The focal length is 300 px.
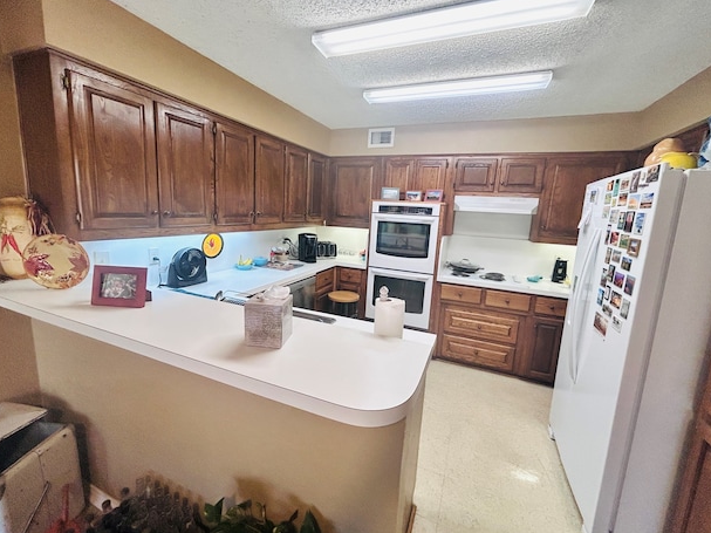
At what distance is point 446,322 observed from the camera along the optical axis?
123 inches

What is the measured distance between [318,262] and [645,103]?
3.20 metres

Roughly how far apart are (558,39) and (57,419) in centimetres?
340

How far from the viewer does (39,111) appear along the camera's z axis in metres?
1.36

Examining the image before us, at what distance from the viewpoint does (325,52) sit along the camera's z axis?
5.64 feet

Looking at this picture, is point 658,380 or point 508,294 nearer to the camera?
point 658,380

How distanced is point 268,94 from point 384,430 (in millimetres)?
2688

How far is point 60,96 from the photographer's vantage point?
132 cm

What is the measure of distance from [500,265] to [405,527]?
2722mm

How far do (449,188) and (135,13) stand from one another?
2.82m

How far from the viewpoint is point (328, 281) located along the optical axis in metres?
3.37

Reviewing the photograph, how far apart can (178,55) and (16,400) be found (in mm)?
2143

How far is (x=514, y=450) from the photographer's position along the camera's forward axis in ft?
6.76

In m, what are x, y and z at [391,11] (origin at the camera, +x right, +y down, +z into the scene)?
(0.18, -1.25, 1.43)

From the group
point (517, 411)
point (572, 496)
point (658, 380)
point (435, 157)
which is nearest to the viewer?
point (658, 380)

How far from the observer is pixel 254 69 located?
81.7 inches

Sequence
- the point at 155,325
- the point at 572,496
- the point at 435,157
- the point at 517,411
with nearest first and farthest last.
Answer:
the point at 155,325 → the point at 572,496 → the point at 517,411 → the point at 435,157

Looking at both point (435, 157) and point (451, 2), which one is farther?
point (435, 157)

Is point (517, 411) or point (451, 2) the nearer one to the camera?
point (451, 2)

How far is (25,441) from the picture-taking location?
4.72ft

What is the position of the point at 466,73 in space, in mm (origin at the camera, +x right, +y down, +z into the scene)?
(765, -1337, 2035)

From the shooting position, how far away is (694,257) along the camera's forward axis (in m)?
1.20

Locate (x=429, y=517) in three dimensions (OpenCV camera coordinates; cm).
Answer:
(39, 132, 159)
